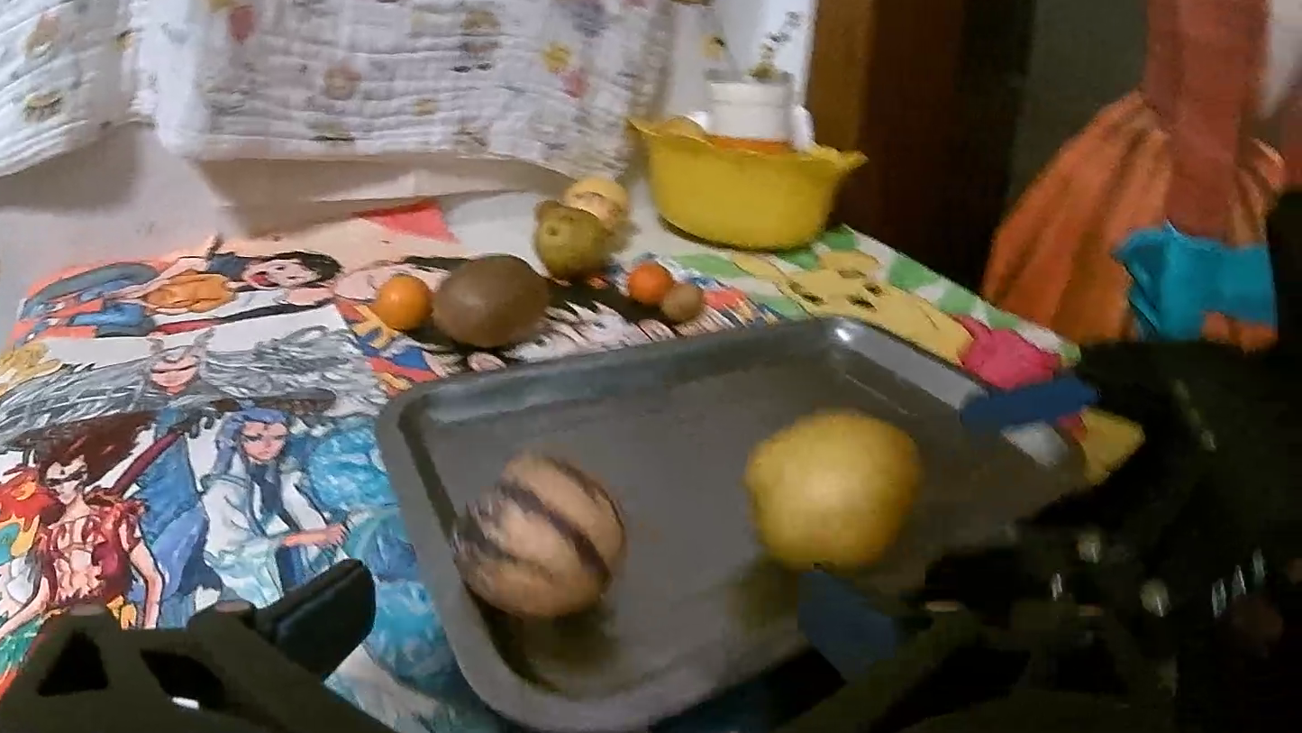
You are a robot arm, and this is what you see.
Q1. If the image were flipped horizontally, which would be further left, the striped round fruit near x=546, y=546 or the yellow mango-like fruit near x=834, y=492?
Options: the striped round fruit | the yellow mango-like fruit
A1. the yellow mango-like fruit

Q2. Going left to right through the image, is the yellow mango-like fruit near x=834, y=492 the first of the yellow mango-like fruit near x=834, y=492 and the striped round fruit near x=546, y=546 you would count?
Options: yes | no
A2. no

